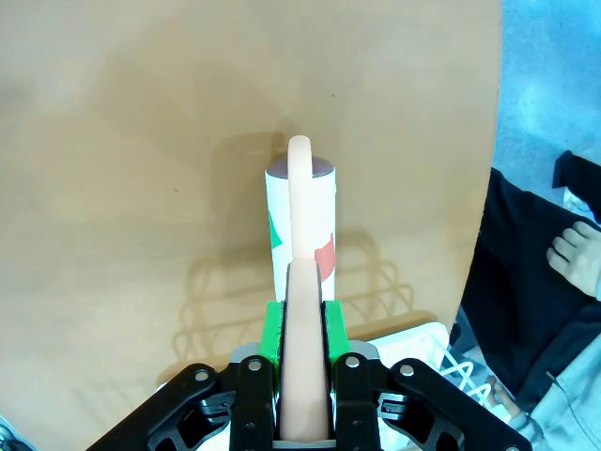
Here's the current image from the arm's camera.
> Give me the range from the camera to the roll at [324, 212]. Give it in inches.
6.9 inches
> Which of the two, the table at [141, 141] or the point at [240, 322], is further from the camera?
the point at [240, 322]
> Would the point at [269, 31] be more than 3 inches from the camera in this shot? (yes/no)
yes
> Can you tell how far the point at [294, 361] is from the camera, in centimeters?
10.6 centimeters
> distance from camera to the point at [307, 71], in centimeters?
19.6 centimeters
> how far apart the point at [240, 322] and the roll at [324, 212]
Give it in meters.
0.148 meters
